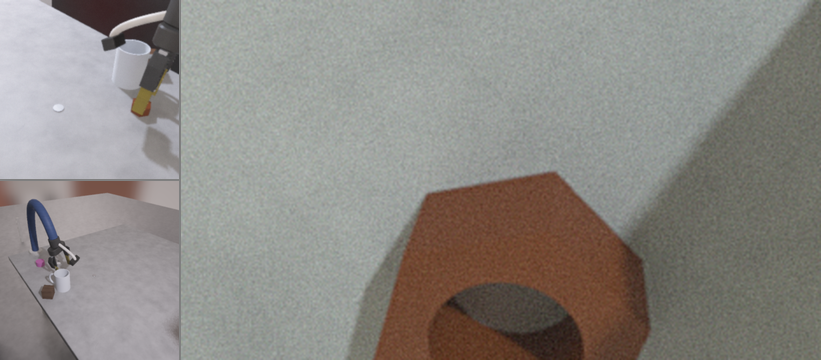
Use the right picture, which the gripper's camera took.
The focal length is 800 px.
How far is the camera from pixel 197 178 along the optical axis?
0.458ft

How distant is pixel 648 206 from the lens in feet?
0.440

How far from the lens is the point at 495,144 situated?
13.2 cm

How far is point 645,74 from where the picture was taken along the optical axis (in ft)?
0.408

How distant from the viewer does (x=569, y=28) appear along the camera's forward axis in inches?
4.81

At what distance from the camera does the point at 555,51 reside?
12.4 cm
